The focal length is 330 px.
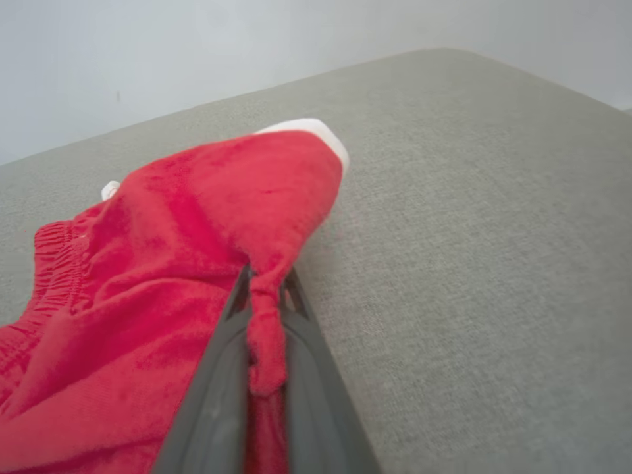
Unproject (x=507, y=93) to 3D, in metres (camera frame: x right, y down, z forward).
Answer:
(0.163, -0.122, 0.302)

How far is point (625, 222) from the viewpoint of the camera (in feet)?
0.60

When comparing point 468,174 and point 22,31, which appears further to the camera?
point 22,31

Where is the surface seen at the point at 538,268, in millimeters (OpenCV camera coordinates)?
(107, 16, 165)

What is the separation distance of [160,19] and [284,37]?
0.620 ft

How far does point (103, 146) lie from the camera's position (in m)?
0.32

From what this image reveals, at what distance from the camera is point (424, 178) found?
21.7cm

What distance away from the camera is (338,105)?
0.32 metres

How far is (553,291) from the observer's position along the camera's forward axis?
0.512 feet

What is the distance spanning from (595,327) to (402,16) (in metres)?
0.58

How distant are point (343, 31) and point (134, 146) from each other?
41.4 centimetres

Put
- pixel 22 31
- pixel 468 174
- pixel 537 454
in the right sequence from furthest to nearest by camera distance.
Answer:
pixel 22 31 → pixel 468 174 → pixel 537 454

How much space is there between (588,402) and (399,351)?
7.0cm

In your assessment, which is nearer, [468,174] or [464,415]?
[464,415]

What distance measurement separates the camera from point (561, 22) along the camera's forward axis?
64.3cm

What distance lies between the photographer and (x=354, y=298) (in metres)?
0.16

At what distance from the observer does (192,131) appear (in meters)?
0.31
